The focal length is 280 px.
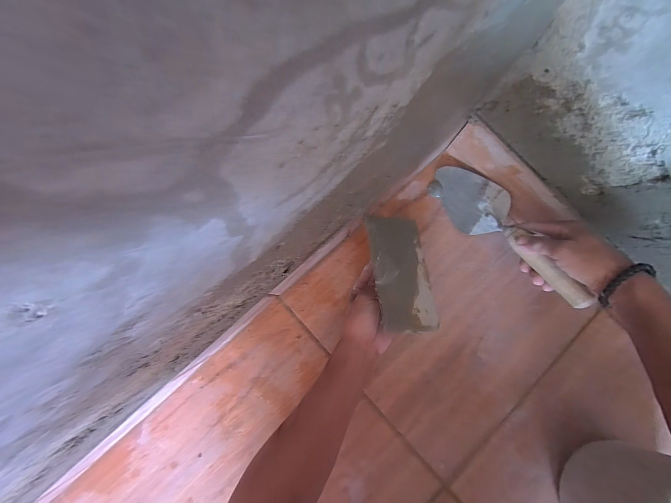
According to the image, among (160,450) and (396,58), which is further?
(160,450)

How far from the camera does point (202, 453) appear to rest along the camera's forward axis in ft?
1.323

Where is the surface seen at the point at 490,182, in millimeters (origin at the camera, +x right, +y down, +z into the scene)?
(251, -112, 455)

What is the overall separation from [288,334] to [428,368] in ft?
0.736

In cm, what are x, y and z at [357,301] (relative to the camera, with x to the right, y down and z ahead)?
(3.0, 6.7, 38.2)

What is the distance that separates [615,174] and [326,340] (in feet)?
1.380

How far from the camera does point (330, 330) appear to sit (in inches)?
17.57

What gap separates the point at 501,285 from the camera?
0.467 meters

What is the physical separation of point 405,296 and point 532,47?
0.302 meters

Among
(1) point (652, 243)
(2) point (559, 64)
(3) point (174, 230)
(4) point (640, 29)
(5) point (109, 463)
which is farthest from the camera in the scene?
(5) point (109, 463)

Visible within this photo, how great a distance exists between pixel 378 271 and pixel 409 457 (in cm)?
29.2

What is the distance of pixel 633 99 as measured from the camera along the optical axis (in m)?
0.265

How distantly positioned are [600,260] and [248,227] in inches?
14.96

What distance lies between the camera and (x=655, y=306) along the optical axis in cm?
27.2

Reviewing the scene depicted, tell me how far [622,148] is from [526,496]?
0.486 m

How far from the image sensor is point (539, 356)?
1.480ft

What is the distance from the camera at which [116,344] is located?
13.1cm

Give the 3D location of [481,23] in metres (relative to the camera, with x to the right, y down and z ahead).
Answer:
(0.075, -0.118, 0.146)

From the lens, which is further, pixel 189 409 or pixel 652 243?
pixel 189 409

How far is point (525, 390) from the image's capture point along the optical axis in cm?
43.8

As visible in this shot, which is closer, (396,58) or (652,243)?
(396,58)

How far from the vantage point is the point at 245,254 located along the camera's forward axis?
6.45 inches

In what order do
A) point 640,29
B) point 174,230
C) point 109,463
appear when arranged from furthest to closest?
point 109,463, point 640,29, point 174,230
